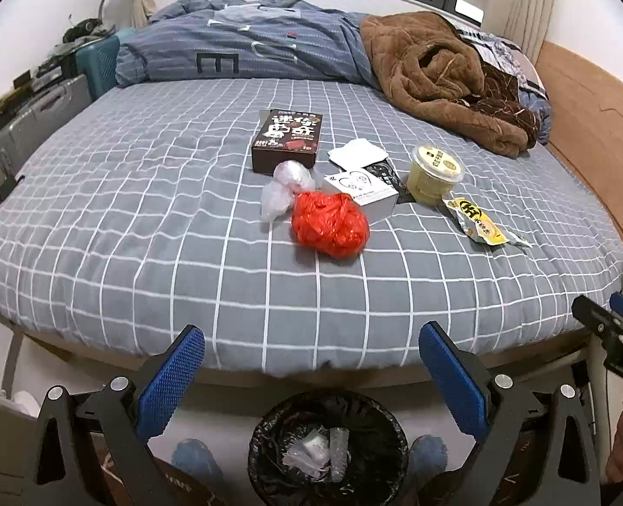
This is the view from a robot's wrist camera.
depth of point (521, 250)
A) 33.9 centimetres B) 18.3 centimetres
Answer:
A)
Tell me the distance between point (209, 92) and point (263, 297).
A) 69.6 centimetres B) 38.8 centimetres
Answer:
A)
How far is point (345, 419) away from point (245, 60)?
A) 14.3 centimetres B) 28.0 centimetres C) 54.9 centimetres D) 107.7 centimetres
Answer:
D)
